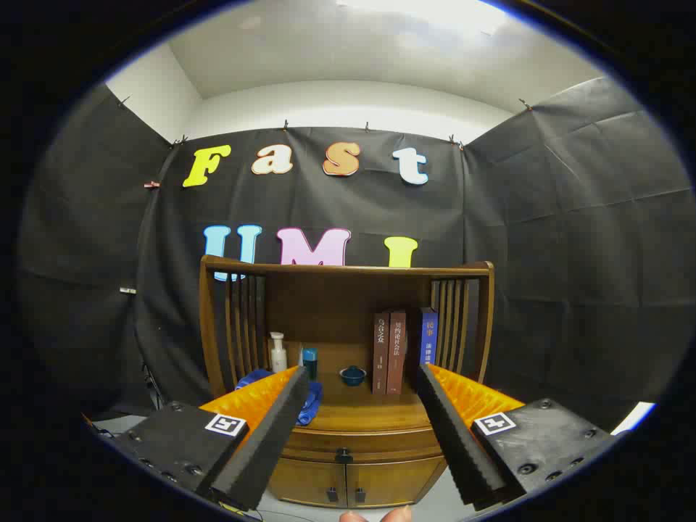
distance the countertop at x=365, y=414 to point x=434, y=232:
106cm
point x=407, y=147 distance from lens:
131cm
range to the teal bottle at x=309, y=362:
57cm
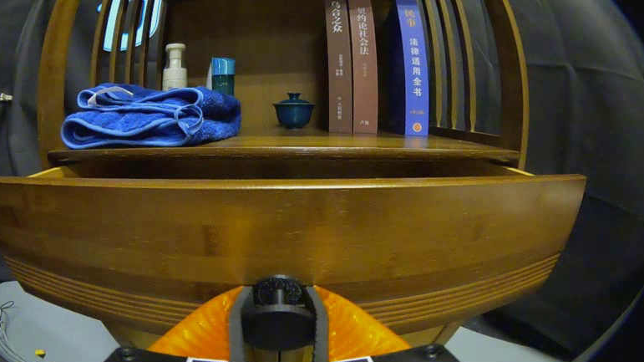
distance the folded blue towel at x=150, y=116 to the countertop at x=459, y=146:
31cm
the folded blue towel at x=150, y=116 distance from lens:
21cm
range to the dark lidded bowl at x=294, y=110:
43cm
